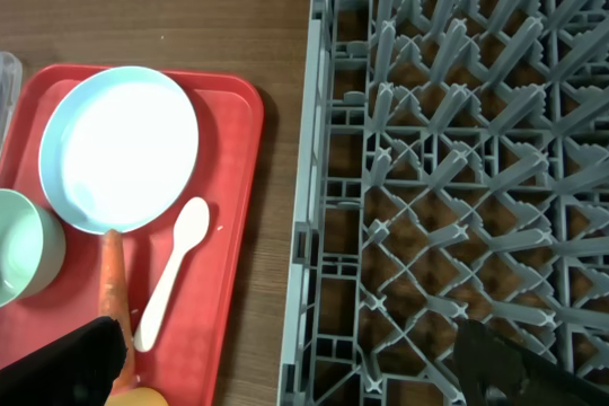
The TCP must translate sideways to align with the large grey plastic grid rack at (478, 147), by 17 centimeters to the right.
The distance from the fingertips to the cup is 44 centimeters.
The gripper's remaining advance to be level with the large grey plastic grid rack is 25 centimeters.
